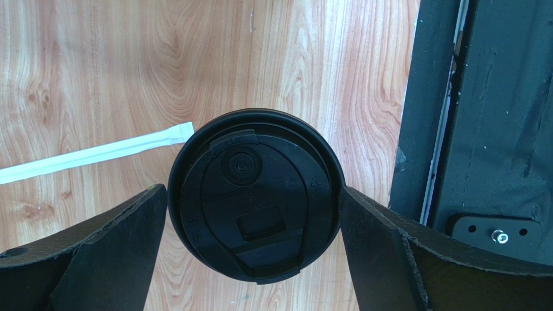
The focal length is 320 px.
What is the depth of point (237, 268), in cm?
15.2
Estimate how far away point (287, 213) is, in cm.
14.9
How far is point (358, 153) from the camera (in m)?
0.249
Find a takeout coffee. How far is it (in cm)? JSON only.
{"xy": [255, 220], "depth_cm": 15.0}
